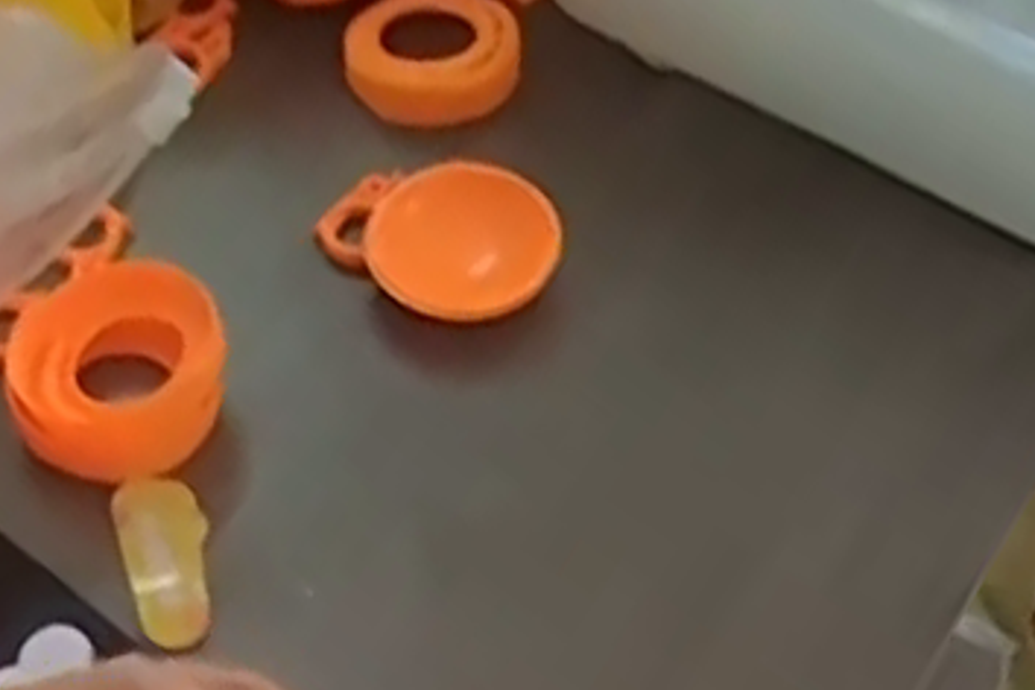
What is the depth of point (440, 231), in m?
0.48
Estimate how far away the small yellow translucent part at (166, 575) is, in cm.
44.2
